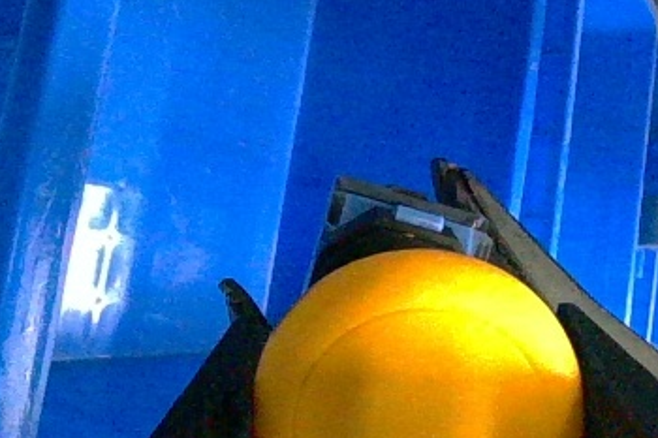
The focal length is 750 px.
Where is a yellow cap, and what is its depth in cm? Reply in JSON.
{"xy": [422, 388], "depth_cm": 8.0}
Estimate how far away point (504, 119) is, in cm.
45.5
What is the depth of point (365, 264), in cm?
8.8
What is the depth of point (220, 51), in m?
0.450
